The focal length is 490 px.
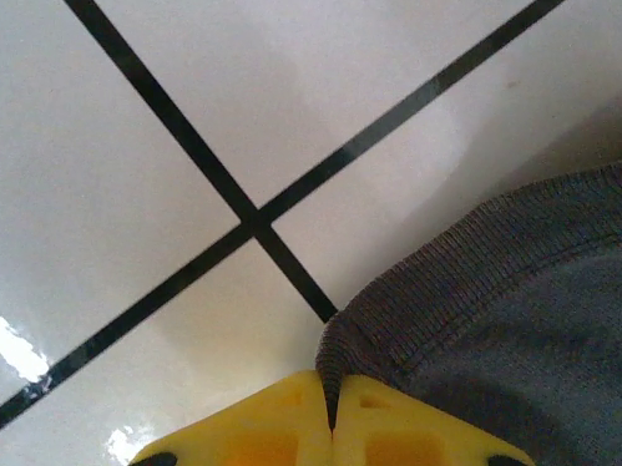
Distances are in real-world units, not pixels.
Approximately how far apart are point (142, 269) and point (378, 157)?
5.1 cm

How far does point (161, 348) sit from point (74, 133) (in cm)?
4.4

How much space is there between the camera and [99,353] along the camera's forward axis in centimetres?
9.7

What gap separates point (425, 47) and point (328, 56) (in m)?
0.020

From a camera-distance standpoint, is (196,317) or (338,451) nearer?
(338,451)

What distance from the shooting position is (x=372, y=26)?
0.302 feet

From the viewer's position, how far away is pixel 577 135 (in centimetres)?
10.5

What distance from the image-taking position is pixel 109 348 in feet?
0.320

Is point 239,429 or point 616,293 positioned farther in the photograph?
point 616,293

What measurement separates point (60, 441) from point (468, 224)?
0.307ft

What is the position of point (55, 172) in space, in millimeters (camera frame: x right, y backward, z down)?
(-46, -88, -11)

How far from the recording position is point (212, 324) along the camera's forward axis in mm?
100

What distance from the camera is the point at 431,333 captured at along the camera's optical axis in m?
0.100

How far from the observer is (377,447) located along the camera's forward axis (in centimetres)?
7.1

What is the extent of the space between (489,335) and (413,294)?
0.020 metres

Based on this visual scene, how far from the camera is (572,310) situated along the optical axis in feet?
0.347

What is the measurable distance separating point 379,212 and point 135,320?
0.053 m

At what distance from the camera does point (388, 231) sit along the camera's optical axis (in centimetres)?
10.2

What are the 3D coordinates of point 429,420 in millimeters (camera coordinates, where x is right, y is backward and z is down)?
(18, -73, 28)

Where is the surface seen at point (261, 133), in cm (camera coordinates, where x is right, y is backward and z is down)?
(-0.9, -9.3, -1.9)
